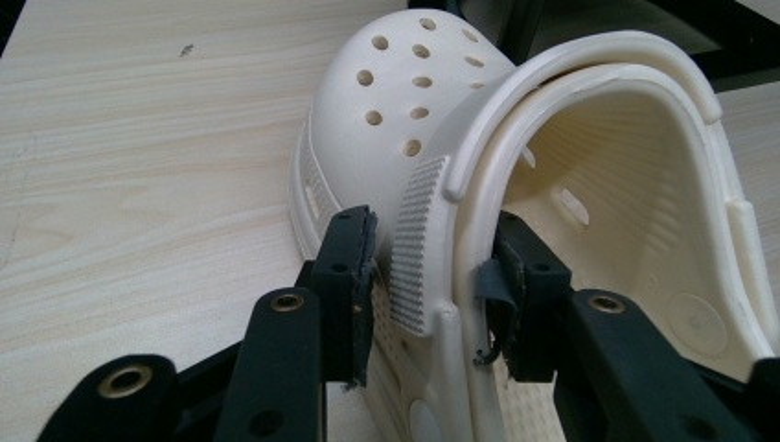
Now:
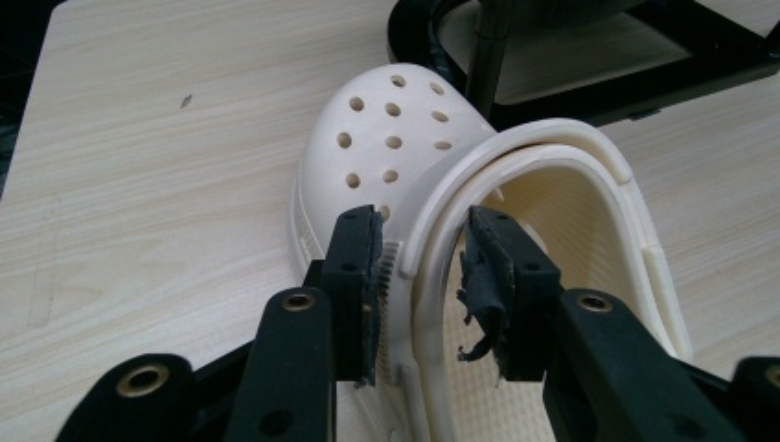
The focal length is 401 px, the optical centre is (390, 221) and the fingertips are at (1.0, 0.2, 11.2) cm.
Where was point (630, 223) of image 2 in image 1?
[714, 170]
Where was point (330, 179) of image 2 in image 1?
[347, 117]
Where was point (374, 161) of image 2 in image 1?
[399, 98]
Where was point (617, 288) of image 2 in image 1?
[686, 250]
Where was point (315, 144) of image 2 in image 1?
[330, 81]
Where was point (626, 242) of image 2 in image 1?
[708, 192]
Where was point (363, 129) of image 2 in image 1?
[387, 68]
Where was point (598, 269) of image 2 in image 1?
[661, 230]
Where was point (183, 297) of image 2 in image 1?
[165, 248]
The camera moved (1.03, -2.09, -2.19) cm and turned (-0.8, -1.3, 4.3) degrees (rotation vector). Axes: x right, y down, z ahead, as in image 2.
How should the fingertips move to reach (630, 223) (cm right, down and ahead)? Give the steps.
Match in image 1: (714, 170)
Lens distortion: small
With the camera's turn undone = (714, 170) rotated by (0.8, 1.3, -4.3) degrees = (725, 138)
Shift in x = 725 - 630 = 95 px
Pixels from centre = 725 - 390 = 335 px
Depth = (focal length * move right - pixels from centre * move ahead) / shift = (401 * 1.03 - 335 * (-2.19)) / 95 = (413.03 - (-733.65)) / 95 = 1146.68 / 95 = 12.1 cm
Right of the camera = (x - centre x) * depth / focal length = (630 - 390) * 12.1 / 401 = 7.2 cm
Down from the camera = (y - centre y) * depth / focal length = (223 - 221) * 12.1 / 401 = 0.1 cm
From the fingertips = (right, down, depth) - fingertips = (7.2, 0.1, 12.1) - (1.0, 0.2, 11.2) = (6.2, -0.1, 0.9) cm
Between the fingers? no
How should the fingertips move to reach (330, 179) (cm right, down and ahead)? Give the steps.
Match in image 1: (347, 117)
Lens distortion: small
With the camera's turn undone = (347, 117) rotated by (0.8, 1.3, -4.3) degrees = (348, 114)
Shift in y = 114 - 179 = -65 px
Pixels from centre = 114 - 221 = -107 px
Depth = (focal length * move down - pixels from centre * move ahead) / shift = (401 * (-2.09) - (-107) * (-2.19)) / (-65) = (-838.09 - 234.33) / (-65) = -1072.42 / (-65) = 16.5 cm
Right of the camera = (x - centre x) * depth / focal length = (330 - 390) * 16.5 / 401 = -2.5 cm
Down from the camera = (y - centre y) * depth / focal length = (179 - 221) * 16.5 / 401 = -1.7 cm
From the fingertips = (right, down, depth) - fingertips = (-2.5, -1.7, 16.5) - (1.0, 0.2, 11.2) = (-3.5, -1.9, 5.3) cm
Between the fingers? no
